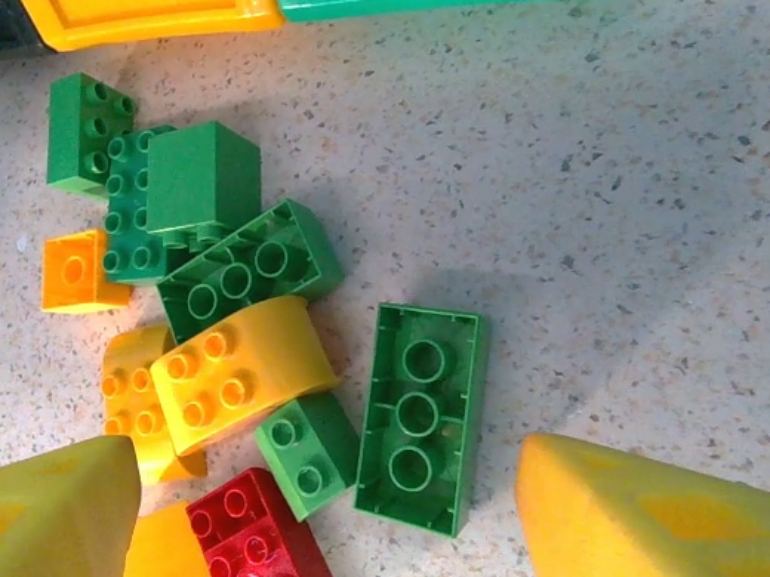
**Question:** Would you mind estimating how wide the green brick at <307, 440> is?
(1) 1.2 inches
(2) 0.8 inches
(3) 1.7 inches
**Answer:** 1

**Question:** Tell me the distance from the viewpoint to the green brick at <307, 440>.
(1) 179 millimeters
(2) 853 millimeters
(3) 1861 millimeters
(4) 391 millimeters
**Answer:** 1

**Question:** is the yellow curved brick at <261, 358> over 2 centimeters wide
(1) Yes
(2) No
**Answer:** 1

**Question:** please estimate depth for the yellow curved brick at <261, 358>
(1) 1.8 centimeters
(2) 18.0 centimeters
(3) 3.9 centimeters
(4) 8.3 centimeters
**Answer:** 2

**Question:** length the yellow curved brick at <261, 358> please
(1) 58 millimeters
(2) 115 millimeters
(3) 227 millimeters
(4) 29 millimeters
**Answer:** 1

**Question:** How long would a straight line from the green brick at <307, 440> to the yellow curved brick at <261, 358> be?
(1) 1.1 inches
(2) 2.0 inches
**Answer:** 1

